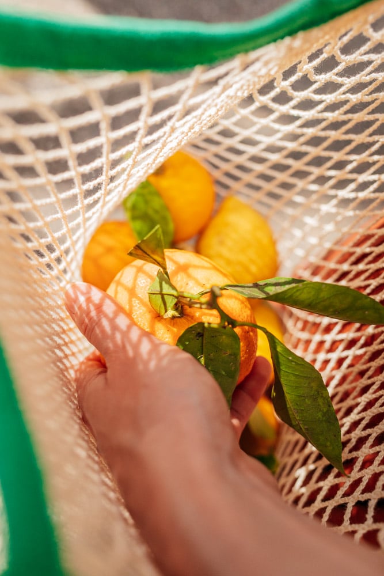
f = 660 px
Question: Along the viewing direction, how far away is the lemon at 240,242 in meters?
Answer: Somewhere near 0.469 meters.

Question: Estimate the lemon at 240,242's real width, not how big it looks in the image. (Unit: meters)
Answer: That'd be about 0.060 meters.

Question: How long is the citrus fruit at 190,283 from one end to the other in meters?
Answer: Around 0.081 meters long.

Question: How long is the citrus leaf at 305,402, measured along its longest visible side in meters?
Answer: That's around 0.089 meters.

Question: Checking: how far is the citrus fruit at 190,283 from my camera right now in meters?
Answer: Roughly 0.354 meters from the viewpoint.

